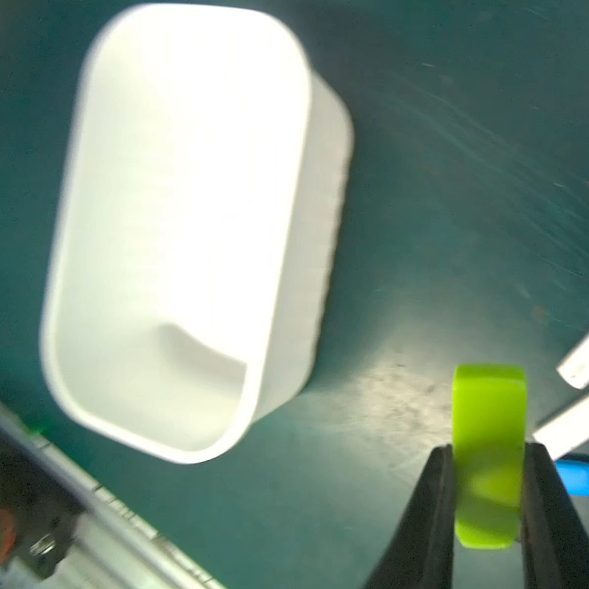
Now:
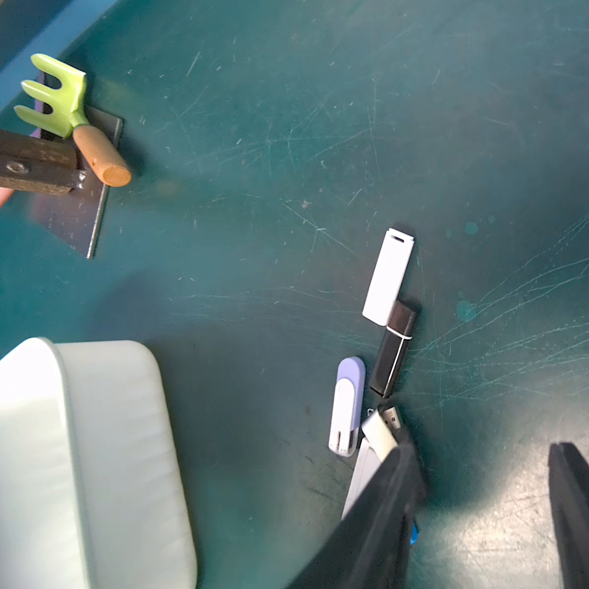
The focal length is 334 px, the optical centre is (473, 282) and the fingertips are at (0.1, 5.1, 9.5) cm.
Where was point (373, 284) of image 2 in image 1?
out of view
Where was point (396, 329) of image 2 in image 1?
out of view
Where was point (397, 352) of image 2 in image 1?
out of view
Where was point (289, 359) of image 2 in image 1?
[545, 253]
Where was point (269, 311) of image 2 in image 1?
[543, 188]
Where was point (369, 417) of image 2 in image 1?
out of view
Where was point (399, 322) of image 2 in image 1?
out of view
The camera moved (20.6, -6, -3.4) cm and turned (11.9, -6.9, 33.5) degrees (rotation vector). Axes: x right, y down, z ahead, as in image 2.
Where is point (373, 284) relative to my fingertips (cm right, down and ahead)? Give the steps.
In image 1: out of view, so can't triangulate
Depth ≈ 22.1 cm
Right of the camera = (x − centre x) × depth / focal length = (373 − 473) × 22.1 / 334 = -6.6 cm
Down from the camera = (y − centre y) × depth / focal length = (284 − 282) × 22.1 / 334 = 0.1 cm
From the fingertips = (right, down, depth) − fingertips = (-6.6, 0.1, 22.1) − (0.1, 5.1, 9.5) = (-6.7, -5.0, 12.6) cm
Would closing now pinch that exact spot? no
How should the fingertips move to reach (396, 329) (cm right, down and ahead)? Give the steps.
In image 1: out of view, so can't triangulate
Depth ≈ 21.0 cm
Right of the camera ≈ -4.9 cm
Down from the camera ≈ 2.8 cm
From the fingertips = (right, down, depth) − fingertips = (-4.9, 2.8, 21.0) − (0.1, 5.1, 9.5) = (-5.0, -2.3, 11.5) cm
Would closing now pinch that exact spot? no
